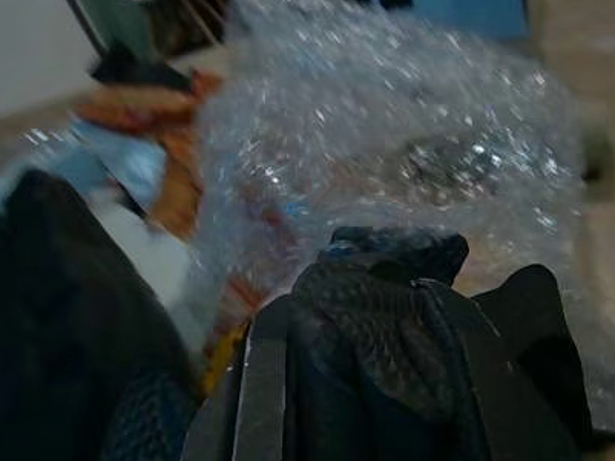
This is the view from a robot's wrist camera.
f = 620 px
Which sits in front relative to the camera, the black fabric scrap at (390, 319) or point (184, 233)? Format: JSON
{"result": "black fabric scrap at (390, 319)"}
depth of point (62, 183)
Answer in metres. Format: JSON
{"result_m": 0.286}
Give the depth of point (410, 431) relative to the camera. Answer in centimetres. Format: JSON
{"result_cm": 7.2}
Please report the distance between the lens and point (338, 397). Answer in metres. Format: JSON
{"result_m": 0.074}
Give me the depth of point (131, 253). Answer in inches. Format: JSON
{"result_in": 9.6}
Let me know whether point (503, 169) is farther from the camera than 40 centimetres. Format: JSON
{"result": false}
